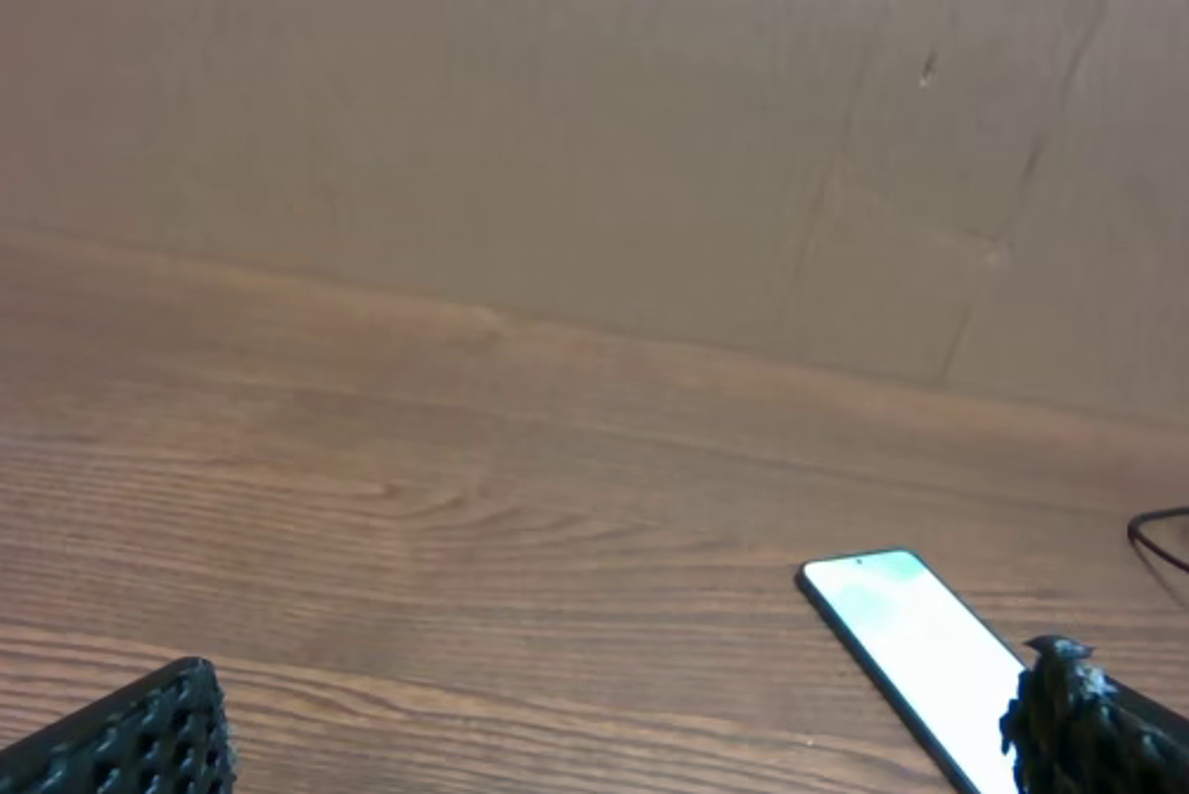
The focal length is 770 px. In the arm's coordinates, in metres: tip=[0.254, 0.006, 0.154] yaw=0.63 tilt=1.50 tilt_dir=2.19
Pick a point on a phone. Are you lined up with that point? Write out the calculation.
Phone: at (917, 652)
Spot straight below the gripper: below the image
Error right in the image ≈ 0.178 m
Error up in the image ≈ 0.186 m
Image right, in the arm's axes = (cos(yaw), sin(yaw)) = (cos(0.63), sin(0.63)) = (0.808, 0.589)
Image up, in the arm's axes = (-sin(yaw), cos(yaw)) = (-0.589, 0.808)
Move = error right · image right + error up · image up = 0.178 · (0.808, 0.589) + 0.186 · (-0.589, 0.808) = (0.034, 0.255) m
Target = tip + move = (0.254, 0.006) + (0.034, 0.255) = (0.288, 0.261) m
Length of the move = √(0.034² + 0.255²) = 0.257 m
Lined up (within 0.02 m)? 0.257 ≥ 0.02, so no
